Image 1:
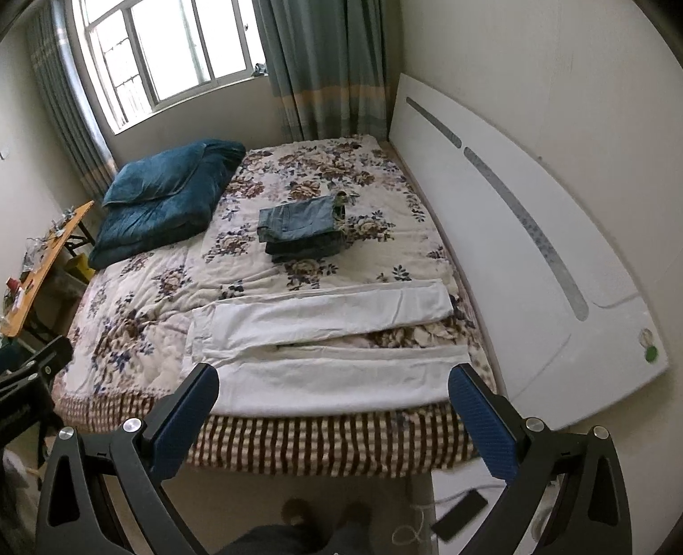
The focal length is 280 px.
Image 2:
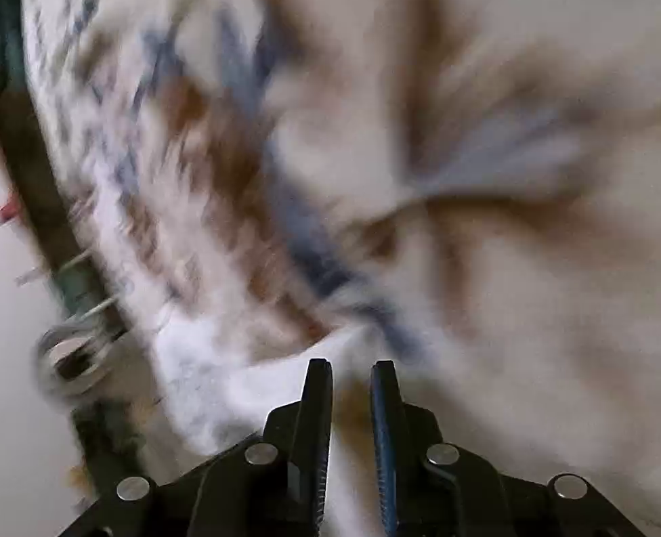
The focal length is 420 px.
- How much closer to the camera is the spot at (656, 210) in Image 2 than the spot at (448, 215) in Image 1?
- 1010 mm
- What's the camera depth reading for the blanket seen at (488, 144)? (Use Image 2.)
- 90 mm
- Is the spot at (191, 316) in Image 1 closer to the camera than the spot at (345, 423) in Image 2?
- Nope
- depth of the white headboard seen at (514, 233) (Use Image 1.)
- 678 mm
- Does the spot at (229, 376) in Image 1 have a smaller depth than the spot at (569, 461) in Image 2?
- Nope
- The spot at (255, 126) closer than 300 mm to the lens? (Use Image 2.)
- Yep
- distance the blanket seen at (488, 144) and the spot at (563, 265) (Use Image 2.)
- 33 mm
